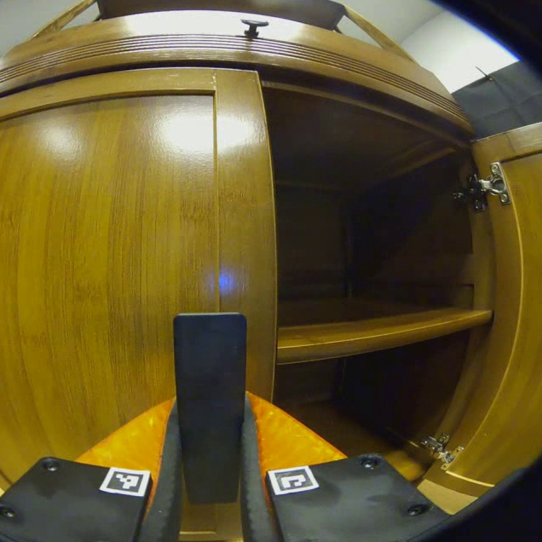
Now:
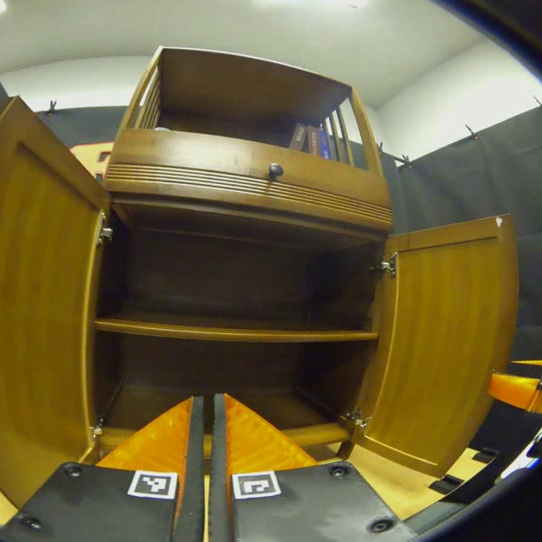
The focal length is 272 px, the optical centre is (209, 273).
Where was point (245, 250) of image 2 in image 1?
hidden
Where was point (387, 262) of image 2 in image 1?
[488, 179]
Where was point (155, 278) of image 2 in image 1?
hidden
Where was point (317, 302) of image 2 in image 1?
[362, 268]
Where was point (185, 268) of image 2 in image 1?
hidden
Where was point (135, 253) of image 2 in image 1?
hidden
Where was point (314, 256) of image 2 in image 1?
[347, 203]
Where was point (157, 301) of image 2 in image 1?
hidden
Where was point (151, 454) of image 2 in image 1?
on the gripper
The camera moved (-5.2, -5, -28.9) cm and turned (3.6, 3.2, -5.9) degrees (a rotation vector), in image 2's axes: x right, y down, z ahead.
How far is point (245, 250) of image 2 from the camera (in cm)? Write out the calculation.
Same point in image 1: hidden, so can't triangulate
Estimated depth: about 83.8 cm
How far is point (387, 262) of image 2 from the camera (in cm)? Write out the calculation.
Same point in image 1: (488, 179)
Lens distortion: too large to triangulate
Estimated depth: about 47.7 cm
